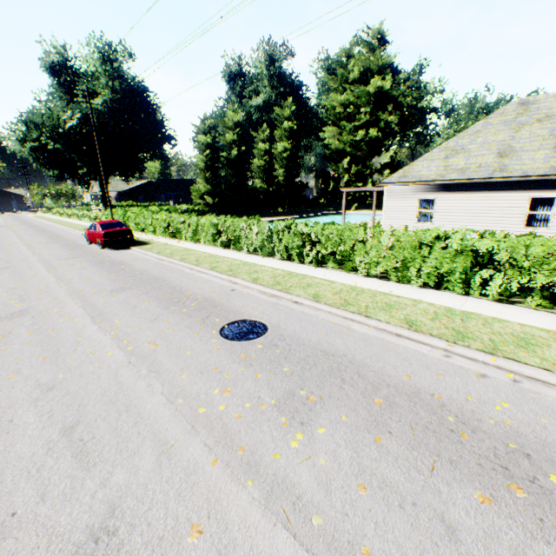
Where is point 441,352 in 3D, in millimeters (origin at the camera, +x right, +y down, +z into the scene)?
(3173, 1439, 5387)

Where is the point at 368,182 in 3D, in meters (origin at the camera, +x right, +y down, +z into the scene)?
(13.31, -14.07, 40.75)

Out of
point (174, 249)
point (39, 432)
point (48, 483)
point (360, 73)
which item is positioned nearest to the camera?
point (48, 483)

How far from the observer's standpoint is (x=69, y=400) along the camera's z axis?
438cm

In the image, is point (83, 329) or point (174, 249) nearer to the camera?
point (83, 329)

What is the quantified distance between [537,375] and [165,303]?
8451 millimetres

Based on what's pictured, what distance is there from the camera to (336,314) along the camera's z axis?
281 inches

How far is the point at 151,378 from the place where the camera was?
4848 millimetres

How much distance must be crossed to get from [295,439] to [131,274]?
10.4 metres

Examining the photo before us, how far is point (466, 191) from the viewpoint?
14.9m

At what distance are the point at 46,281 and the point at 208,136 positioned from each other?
28.2 meters

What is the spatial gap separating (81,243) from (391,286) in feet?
69.2

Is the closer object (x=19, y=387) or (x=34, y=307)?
(x=19, y=387)

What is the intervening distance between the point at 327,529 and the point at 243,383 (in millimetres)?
2365

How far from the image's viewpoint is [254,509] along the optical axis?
2.78m

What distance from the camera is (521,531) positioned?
2539 mm

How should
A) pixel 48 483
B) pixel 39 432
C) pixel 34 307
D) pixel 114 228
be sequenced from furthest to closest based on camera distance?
pixel 114 228
pixel 34 307
pixel 39 432
pixel 48 483

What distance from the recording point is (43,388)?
15.3 feet

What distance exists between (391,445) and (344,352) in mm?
2127

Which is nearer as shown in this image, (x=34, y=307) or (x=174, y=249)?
(x=34, y=307)

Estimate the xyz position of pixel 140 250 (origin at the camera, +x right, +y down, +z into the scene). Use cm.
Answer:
(-800, -159, 1616)

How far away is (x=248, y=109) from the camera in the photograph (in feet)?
150

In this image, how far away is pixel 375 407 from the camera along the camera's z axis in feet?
13.3
